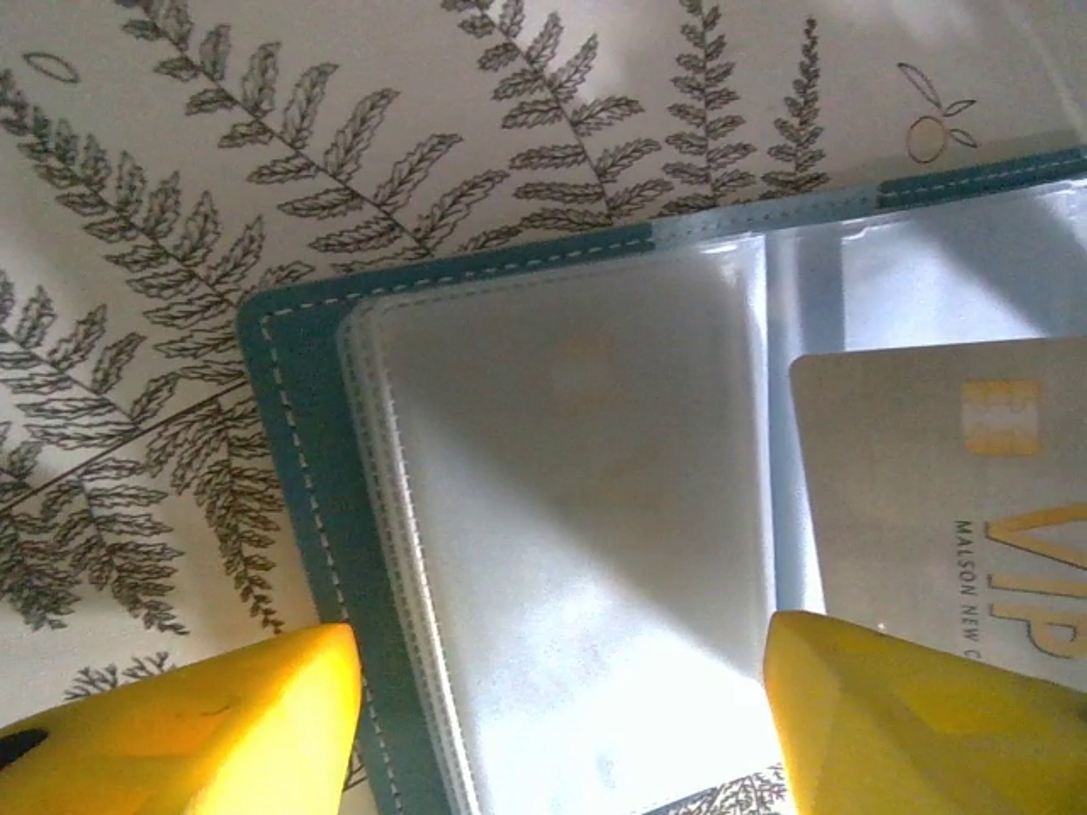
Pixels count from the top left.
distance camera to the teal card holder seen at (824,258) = 10 centimetres
